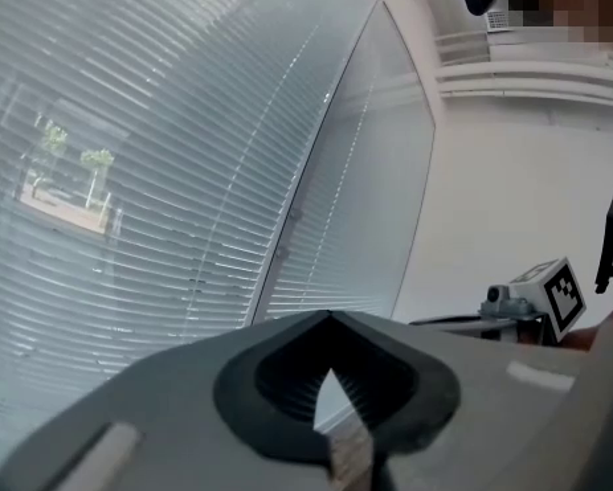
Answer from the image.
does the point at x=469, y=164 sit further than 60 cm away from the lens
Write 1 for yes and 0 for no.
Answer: 1
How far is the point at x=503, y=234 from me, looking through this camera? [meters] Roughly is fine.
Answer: ~0.99 m
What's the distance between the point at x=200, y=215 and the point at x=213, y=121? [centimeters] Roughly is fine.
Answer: ~20 cm
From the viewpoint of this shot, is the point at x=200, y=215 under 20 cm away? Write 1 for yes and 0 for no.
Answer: 0
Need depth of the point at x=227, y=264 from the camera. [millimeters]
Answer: ~456 mm
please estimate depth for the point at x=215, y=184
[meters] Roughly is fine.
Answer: ~0.39 m
